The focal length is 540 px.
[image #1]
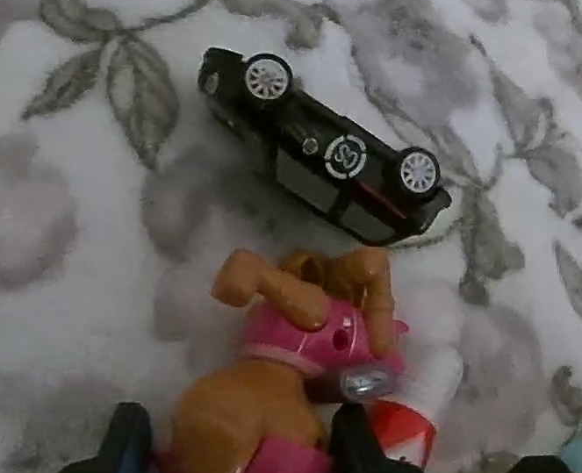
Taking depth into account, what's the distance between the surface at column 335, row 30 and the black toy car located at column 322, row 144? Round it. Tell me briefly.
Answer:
Close to 3 inches.
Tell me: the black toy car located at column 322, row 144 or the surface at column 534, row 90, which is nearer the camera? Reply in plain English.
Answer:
Going with the black toy car located at column 322, row 144.
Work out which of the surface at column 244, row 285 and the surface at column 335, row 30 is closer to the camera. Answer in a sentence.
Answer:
The surface at column 244, row 285 is nearer.
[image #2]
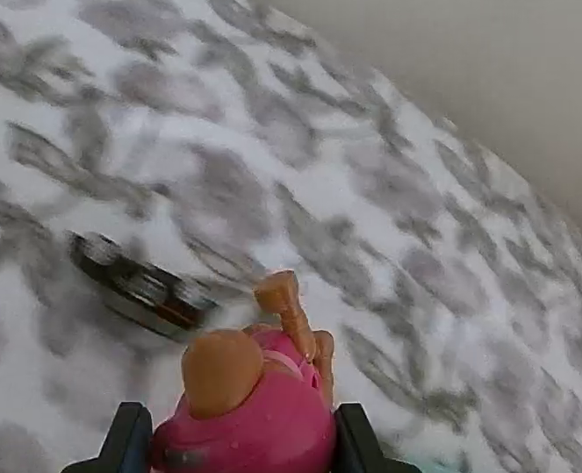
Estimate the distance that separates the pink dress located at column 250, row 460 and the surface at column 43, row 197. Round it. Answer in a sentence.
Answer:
I get 8 inches.
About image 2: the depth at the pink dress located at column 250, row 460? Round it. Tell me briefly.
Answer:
Around 4 inches.
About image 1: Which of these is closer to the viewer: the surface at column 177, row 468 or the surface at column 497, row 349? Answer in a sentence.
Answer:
Pretty sure it's the surface at column 177, row 468.
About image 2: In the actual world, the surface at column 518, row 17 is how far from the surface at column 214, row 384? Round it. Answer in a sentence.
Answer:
I'd say 16 inches.
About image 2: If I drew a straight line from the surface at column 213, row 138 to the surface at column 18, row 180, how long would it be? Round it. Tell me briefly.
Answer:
Roughly 4 inches in a straight line.
